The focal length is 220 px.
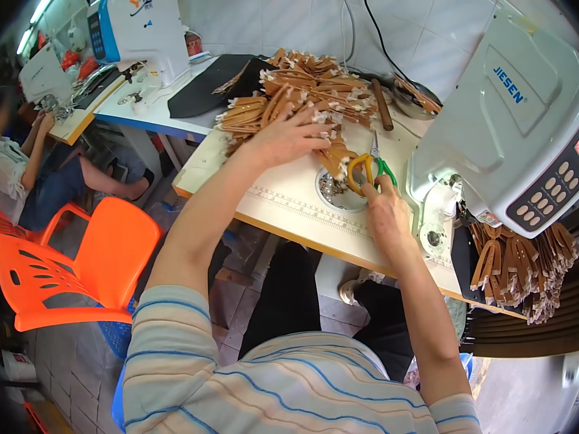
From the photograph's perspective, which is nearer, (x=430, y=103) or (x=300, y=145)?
(x=300, y=145)

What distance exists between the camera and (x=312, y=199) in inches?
15.02

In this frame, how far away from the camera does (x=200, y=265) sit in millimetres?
263

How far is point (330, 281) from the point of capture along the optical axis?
3.254 ft

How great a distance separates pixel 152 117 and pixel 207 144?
0.24 m

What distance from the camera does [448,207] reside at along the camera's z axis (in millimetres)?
355

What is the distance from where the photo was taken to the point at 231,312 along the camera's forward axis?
0.97m

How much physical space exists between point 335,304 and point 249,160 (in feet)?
2.95

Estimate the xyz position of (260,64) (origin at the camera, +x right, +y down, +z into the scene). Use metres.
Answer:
(-0.059, -0.304, 0.369)

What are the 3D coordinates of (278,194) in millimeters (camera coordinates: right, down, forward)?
(-18, -39, 381)

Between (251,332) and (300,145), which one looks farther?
(251,332)

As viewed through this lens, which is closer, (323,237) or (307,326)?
(323,237)

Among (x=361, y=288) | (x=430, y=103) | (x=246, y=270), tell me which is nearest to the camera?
(x=430, y=103)

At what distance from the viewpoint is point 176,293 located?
0.20 meters

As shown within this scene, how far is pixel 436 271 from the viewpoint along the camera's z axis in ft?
1.09

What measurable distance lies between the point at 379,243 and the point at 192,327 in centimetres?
26.6

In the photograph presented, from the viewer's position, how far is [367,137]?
1.478 ft

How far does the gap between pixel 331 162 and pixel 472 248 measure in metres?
0.35

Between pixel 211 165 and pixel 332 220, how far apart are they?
247 mm

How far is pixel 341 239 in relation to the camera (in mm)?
354

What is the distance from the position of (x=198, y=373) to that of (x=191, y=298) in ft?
0.26

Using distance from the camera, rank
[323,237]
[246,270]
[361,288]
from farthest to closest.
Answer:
[246,270]
[361,288]
[323,237]

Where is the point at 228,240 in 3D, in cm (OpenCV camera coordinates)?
(-31.2, 11.9, 111.2)
